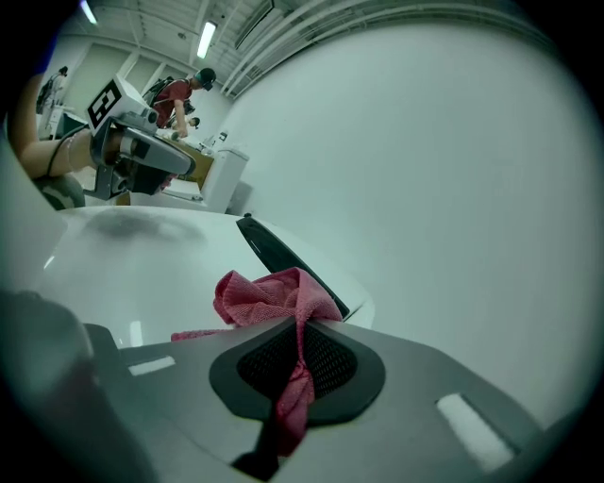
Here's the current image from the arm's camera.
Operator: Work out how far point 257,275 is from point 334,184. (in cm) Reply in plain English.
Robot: I'd say 39.0 centimetres.
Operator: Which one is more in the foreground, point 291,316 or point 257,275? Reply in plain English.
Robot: That would be point 291,316.
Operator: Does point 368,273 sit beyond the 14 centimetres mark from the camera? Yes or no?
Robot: Yes.
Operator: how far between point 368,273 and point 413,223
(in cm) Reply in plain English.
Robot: I get 16.8 centimetres.
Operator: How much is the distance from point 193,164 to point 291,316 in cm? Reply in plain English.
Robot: That's roughly 21.0 centimetres.
